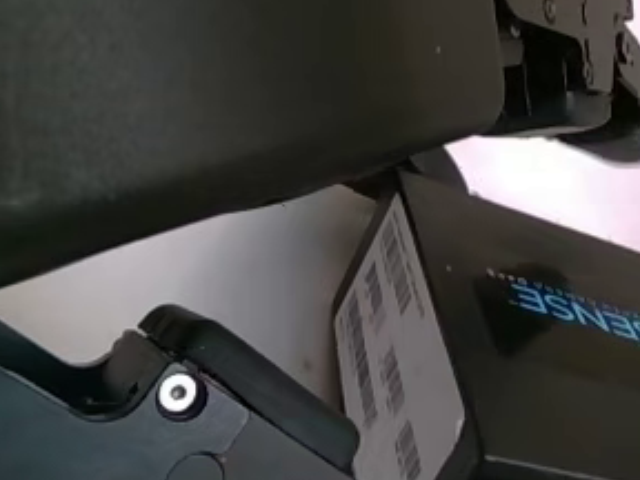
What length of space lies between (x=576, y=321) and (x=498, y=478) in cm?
5.6

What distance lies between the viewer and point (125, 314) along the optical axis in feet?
0.64

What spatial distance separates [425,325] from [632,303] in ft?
0.20

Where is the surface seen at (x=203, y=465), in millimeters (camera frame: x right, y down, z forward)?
(-11, 22, 86)

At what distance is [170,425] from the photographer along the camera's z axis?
84 millimetres

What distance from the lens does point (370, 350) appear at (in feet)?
0.58

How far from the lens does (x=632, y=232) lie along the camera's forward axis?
0.28 metres

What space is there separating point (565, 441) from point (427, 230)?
0.06 meters

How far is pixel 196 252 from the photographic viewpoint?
209mm

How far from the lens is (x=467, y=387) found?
0.457 feet

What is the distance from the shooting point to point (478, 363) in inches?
5.77

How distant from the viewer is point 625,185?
28.5 centimetres

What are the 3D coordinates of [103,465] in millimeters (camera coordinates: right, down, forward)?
(-20, 21, 82)

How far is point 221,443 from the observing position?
86 millimetres

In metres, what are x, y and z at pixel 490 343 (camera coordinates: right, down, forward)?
(0.031, 0.019, 0.154)
